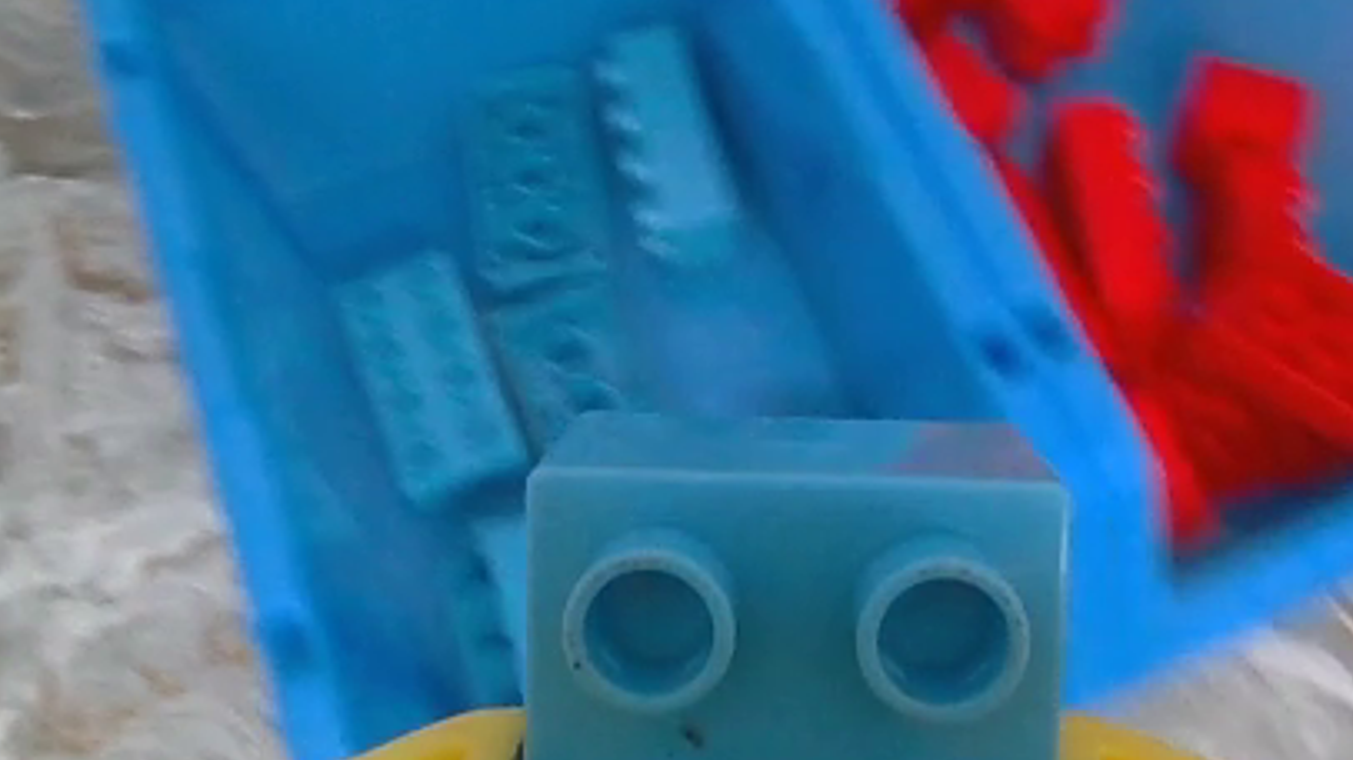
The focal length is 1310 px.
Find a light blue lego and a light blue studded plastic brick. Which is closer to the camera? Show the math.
Light blue lego: at (668, 155), depth ≈ 35.8 cm
Light blue studded plastic brick: at (794, 618), depth ≈ 7.2 cm
Compare the depths: 7.2 < 35.8
Closer to the camera: light blue studded plastic brick
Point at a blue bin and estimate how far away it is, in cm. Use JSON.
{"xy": [298, 28], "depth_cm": 32.7}
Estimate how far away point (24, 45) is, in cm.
41.6
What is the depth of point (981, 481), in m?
0.071
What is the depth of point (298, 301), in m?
0.332
